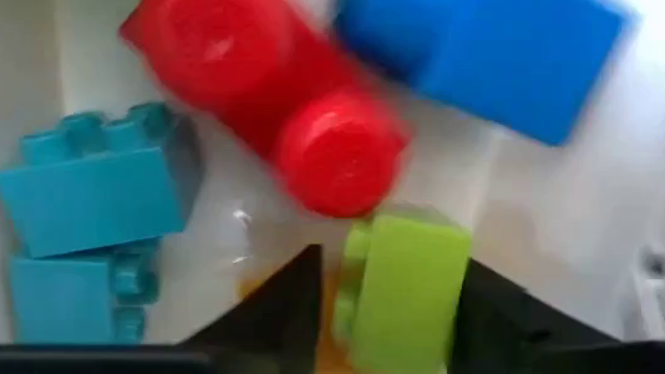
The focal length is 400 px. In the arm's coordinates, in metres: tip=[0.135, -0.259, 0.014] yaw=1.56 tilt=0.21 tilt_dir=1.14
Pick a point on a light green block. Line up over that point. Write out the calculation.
Light green block: pixel (401, 291)
Going straight down, the gripper lands at: (373, 258)
Gap right in the picture: about -0.002 m
Gap up in the picture: about 0.011 m (measured in the arm's xy plane; from this camera angle, the point appears below the landing spot)
Picture right, in the arm's axes = (cos(yaw), sin(yaw)) = (cos(1.56), sin(1.56)) = (0.011, 1.000)
Picture up, in the arm's axes = (-sin(yaw), cos(yaw)) = (-1.000, 0.011)
Move = gap right * picture right + gap up * picture up = -0.002 * (0.011, 1.000) + 0.011 * (-1.000, 0.011) = (-0.011, -0.002) m
New position = tip + move = (0.135, -0.259) + (-0.011, -0.002) = (0.124, -0.261) m
Length of the move = sqrt((-0.011)^2 + (-0.002)^2) = 0.011 m
Lined up to begin with (within 0.02 m)? 0.011 < 0.02, so yes
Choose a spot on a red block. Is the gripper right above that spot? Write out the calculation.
Red block: pixel (270, 85)
Going straight down, the gripper lands at: (373, 258)
Gap right in the picture: about -0.025 m
Gap up in the picture: about 0.050 m
Picture right, in the arm's axes = (cos(yaw), sin(yaw)) = (cos(1.56), sin(1.56)) = (0.011, 1.000)
Picture up, in the arm's axes = (-sin(yaw), cos(yaw)) = (-1.000, 0.011)
Move = gap right * picture right + gap up * picture up = -0.025 * (0.011, 1.000) + 0.050 * (-1.000, 0.011) = (-0.050, -0.024) m
New position = tip + move = (0.135, -0.259) + (-0.050, -0.024) = (0.085, -0.283) m
Length of the move = sqrt((-0.050)^2 + (-0.024)^2) = 0.055 m
Lined up (within 0.02 m)? 0.055 >= 0.02, so no
